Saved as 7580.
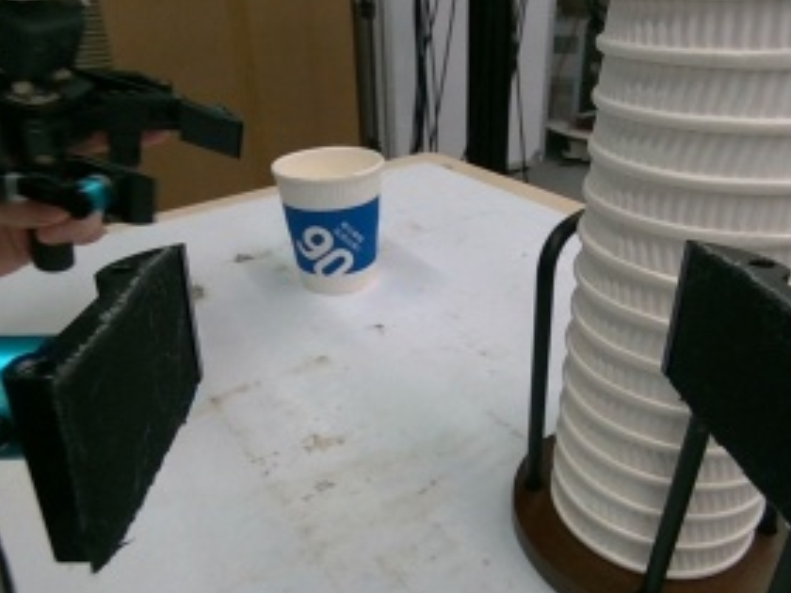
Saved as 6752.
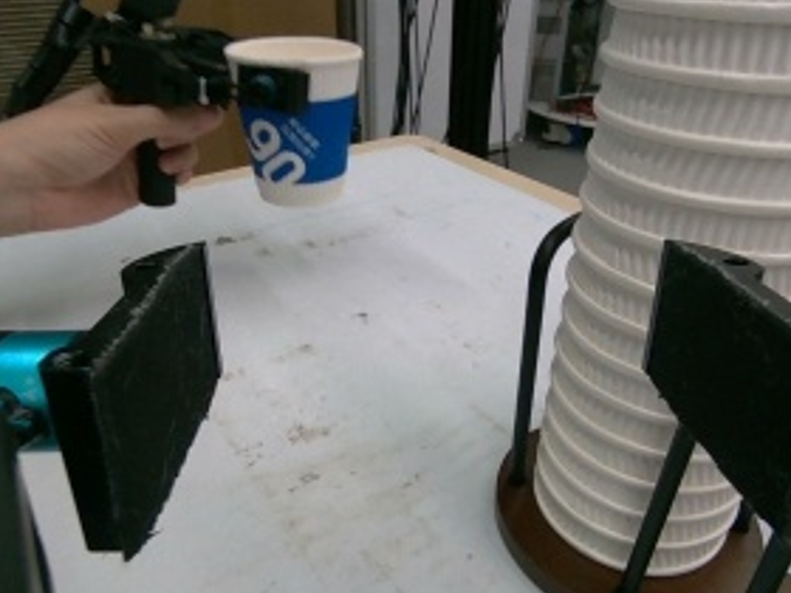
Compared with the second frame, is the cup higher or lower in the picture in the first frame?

lower

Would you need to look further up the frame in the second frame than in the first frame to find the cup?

yes

